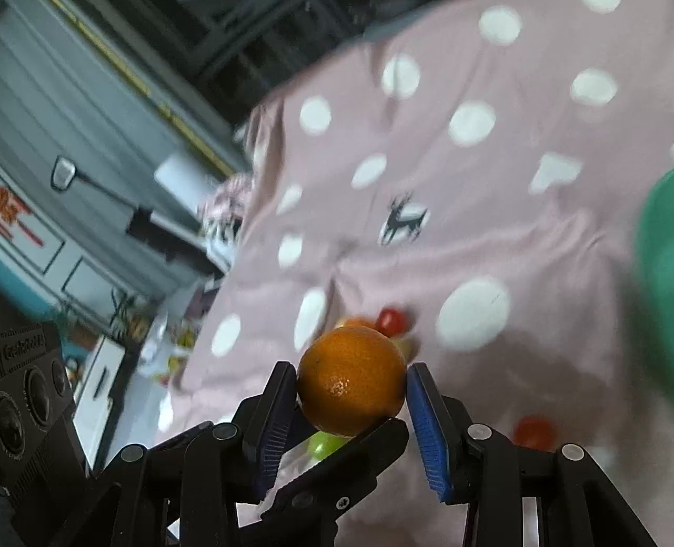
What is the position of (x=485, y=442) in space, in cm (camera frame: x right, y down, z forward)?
(3.8, 4.3, 6.9)

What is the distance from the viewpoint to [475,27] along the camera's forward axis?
1.215 feet

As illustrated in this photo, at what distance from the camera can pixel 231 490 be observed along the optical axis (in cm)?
6.3

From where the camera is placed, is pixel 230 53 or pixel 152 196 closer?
pixel 230 53

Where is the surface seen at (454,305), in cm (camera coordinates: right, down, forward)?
(10.9, 2.9, 28.5)

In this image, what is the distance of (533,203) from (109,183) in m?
1.79

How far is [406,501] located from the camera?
0.629ft

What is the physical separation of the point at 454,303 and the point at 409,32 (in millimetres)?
463

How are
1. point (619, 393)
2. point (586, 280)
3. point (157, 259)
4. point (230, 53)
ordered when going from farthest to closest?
point (157, 259), point (230, 53), point (586, 280), point (619, 393)

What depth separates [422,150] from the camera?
45.4cm

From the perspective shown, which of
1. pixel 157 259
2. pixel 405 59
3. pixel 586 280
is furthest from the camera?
pixel 157 259

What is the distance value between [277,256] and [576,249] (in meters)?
0.44

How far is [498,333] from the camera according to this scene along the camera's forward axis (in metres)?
0.24

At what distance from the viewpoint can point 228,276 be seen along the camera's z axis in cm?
60.4

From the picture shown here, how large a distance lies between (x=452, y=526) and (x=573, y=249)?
23.0 cm

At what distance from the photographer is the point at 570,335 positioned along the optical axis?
0.611ft

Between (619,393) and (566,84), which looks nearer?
(619,393)

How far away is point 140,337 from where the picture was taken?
1923 mm

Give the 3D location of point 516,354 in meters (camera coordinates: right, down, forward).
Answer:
(0.137, 0.062, 0.216)

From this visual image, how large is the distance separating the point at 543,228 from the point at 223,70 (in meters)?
1.38

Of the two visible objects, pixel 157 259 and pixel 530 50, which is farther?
pixel 157 259

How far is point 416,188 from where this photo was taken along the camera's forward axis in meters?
0.43

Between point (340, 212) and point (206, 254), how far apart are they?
107.1 cm
